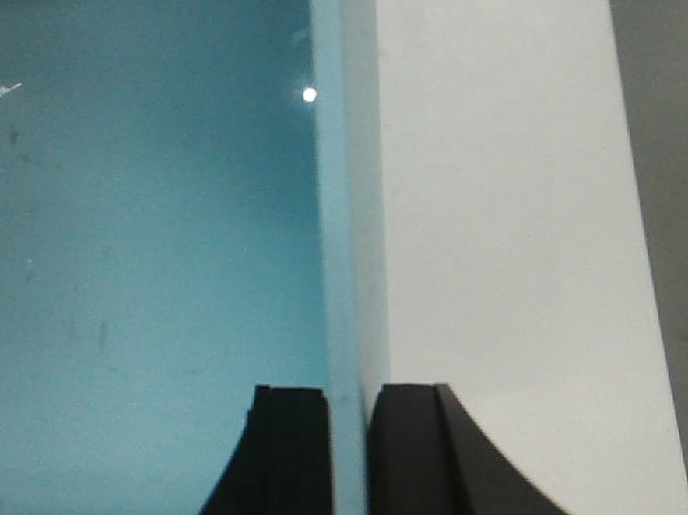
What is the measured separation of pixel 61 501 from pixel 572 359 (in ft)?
0.796

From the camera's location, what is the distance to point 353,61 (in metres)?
0.109

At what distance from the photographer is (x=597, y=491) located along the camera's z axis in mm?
316

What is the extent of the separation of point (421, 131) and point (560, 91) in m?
0.083

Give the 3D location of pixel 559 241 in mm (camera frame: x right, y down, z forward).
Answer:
(114, -9, 339)

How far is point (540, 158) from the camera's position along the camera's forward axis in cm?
34.0

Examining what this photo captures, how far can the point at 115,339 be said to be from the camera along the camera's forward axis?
0.209 meters

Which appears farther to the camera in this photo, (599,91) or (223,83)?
(599,91)

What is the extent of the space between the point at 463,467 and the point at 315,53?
0.221 ft

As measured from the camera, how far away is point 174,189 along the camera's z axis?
0.216m

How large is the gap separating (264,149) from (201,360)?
2.92 inches

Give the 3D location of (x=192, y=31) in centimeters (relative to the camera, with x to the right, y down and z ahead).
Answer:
(-5.0, -7.4, 21.4)

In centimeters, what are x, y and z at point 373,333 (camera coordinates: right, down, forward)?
(0.6, 1.6, 13.4)

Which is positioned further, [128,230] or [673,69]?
[673,69]

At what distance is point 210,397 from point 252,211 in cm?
6.3

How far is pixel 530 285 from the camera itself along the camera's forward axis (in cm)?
33.6

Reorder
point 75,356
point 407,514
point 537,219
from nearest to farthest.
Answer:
point 407,514, point 75,356, point 537,219

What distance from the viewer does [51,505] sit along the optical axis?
205 mm

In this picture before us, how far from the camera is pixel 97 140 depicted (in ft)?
0.697

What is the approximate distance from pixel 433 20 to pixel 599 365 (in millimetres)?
191

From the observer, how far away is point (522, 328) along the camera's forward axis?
0.334 metres

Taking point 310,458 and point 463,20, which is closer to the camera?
point 310,458

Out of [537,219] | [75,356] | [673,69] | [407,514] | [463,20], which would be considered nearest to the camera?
[407,514]
